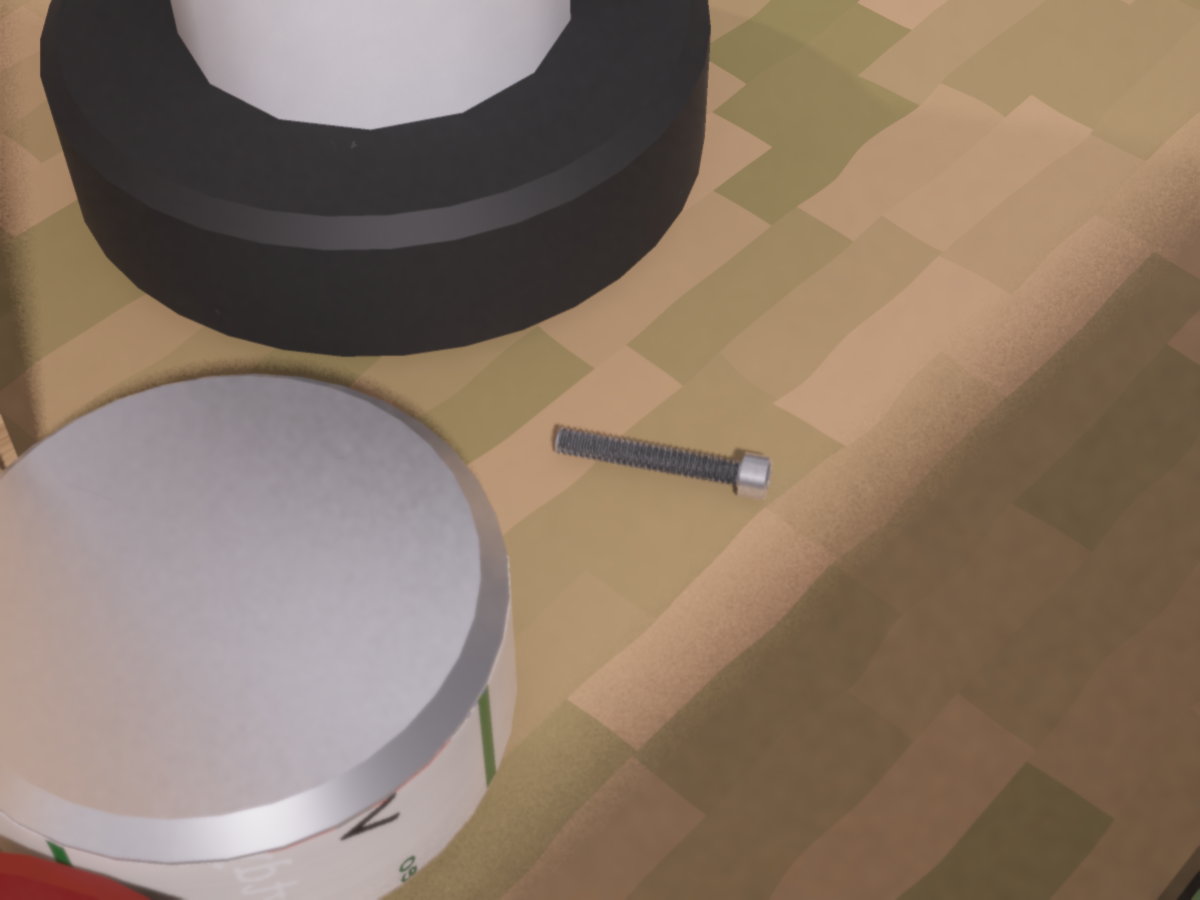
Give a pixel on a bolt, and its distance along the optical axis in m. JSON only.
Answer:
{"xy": [671, 461], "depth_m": 0.310}

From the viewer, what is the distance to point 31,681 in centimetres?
24.7

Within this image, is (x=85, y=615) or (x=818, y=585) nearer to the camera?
(x=85, y=615)

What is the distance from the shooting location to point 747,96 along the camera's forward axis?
0.379 m

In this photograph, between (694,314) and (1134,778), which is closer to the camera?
(1134,778)

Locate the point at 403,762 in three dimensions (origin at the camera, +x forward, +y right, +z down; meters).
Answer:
(0.242, -0.026, 0.042)

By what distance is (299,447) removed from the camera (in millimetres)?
274

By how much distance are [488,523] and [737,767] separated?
5.5 centimetres

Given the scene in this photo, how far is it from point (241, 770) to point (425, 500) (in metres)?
0.050

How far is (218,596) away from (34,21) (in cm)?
19.3

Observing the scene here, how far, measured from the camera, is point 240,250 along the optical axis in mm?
311

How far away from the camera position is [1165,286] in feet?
1.128

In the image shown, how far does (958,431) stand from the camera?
0.321m

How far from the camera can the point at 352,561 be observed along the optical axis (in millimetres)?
260

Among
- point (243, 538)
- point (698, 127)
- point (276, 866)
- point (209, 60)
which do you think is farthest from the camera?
point (698, 127)

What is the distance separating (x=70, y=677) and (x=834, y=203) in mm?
181

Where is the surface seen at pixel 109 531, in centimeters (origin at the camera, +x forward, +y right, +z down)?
(26.4, -7.2, 1.2)

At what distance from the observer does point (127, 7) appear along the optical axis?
34.2 cm
